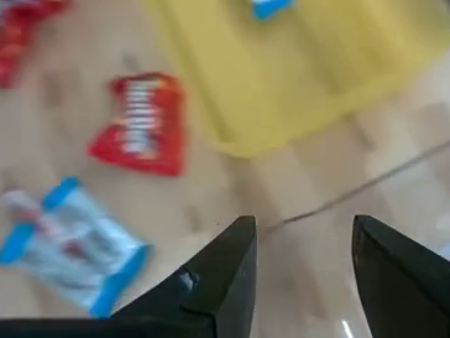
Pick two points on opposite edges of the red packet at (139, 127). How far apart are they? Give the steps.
Physical size ~ 7.5 cm
Edge pixels: (134, 168), (146, 74)
Apparent size = sqrt((146 - 134)**2 + (168 - 74)**2) = 95 px
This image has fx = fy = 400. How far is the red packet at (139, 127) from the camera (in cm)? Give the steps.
Depth = focal length * physical size / apparent size = 400 * 7.5 / 95 = 31.6 cm
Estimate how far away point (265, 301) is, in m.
0.290
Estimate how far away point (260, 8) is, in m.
0.328
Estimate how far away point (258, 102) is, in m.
0.327
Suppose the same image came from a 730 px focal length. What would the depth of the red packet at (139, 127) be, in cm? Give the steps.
Depth = focal length * physical size / apparent size = 730 * 7.5 / 95 = 57.6 cm
